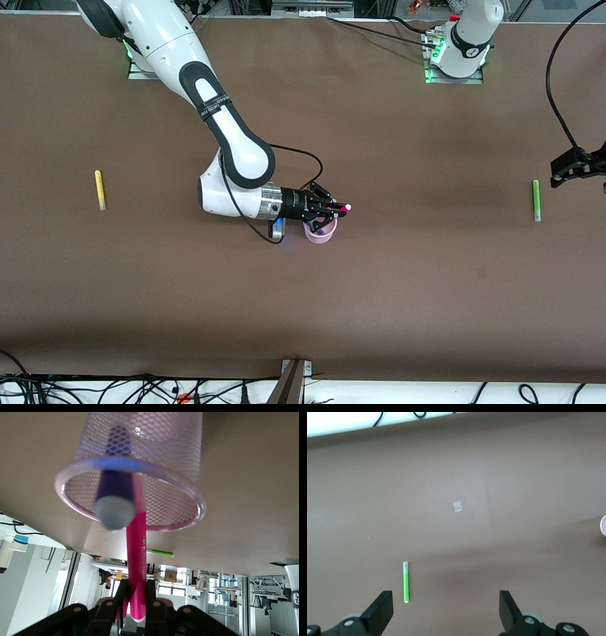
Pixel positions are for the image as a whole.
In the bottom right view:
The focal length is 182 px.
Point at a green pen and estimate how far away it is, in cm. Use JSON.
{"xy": [406, 581], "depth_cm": 57.9}
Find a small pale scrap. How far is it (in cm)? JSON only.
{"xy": [457, 506], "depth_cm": 56.5}
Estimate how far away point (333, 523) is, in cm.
58.9
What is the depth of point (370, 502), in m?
0.579
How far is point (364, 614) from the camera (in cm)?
11.6
